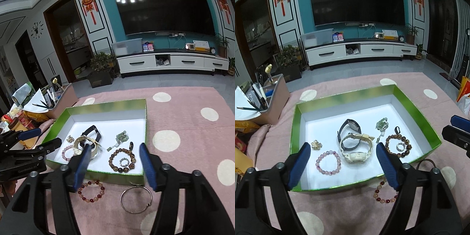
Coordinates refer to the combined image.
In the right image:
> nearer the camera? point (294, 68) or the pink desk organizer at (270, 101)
pink desk organizer at (270, 101)
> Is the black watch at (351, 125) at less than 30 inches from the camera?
yes
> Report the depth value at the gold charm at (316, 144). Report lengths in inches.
9.5
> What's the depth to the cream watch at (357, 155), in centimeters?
19.2
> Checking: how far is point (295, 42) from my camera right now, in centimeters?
136.8
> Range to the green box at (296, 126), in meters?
0.219
